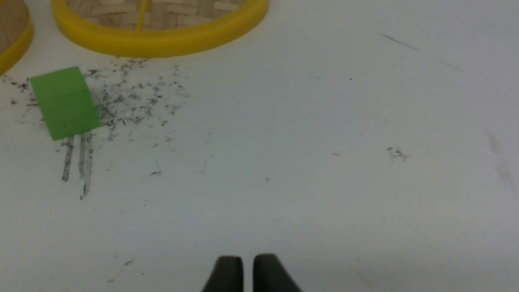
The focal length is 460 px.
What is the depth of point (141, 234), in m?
0.268
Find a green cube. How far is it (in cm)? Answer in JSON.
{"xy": [62, 92], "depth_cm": 31.7}
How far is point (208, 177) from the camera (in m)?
0.301
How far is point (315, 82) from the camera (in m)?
0.373
